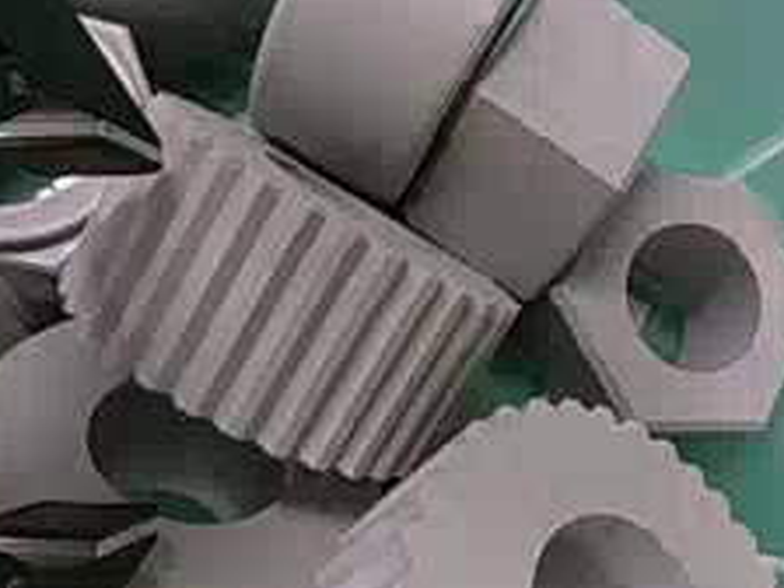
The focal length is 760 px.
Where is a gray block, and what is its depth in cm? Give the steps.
Pixel: (533, 169)
Opposite edges: (476, 87), (628, 188)
Size in pixels = sqrt((628 - 476)^2 + (188 - 87)^2) = 182 px
Physical size: about 4.7 cm
Distance from the camera = focal length * physical size / size in pixels = 760 * 4.7 / 182 = 19.6 cm
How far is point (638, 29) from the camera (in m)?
0.211
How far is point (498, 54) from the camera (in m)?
0.199
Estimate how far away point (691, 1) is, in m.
0.237
